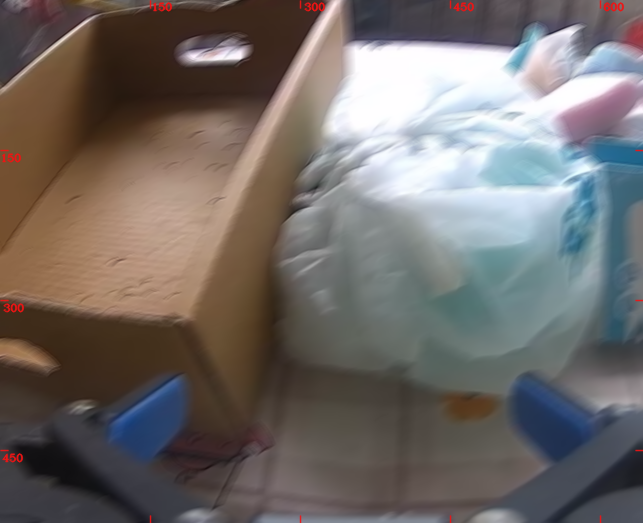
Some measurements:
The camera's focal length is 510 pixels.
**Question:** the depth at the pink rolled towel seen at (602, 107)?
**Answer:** 30.8 cm.

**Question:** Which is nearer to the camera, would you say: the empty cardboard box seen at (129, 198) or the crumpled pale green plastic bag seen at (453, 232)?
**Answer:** The crumpled pale green plastic bag.

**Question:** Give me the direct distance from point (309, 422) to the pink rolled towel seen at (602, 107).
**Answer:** 29.1 cm.

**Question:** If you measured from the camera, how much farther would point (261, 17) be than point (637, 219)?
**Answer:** 18.1 cm.

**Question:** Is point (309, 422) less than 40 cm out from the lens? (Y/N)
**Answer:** Y.

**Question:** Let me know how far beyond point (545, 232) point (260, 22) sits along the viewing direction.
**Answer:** 26.9 cm.

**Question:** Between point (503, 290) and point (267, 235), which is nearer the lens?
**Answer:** Point (503, 290).

